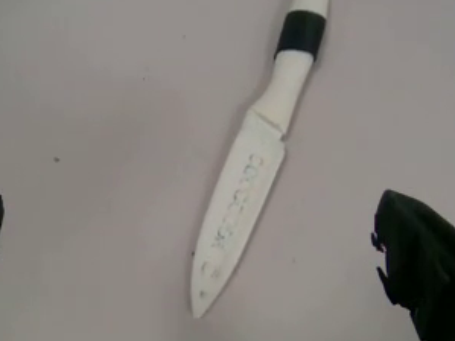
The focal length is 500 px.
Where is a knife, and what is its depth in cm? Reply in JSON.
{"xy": [254, 159], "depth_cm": 25.4}
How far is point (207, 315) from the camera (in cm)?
24.5
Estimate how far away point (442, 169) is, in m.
0.252
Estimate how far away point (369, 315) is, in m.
0.242
